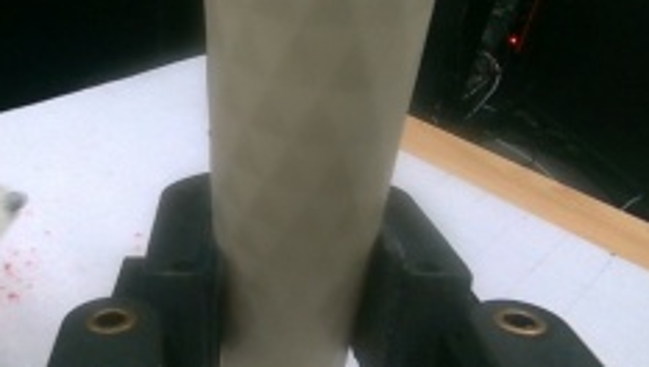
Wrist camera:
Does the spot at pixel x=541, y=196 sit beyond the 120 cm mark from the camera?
No
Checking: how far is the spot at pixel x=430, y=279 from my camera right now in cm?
7.7 cm
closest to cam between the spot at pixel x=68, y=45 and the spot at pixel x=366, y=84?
The spot at pixel x=366, y=84
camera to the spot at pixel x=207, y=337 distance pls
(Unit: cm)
7.8 cm
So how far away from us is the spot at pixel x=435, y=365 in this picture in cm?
8.1 cm
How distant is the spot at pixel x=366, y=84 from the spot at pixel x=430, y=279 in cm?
2.6 cm
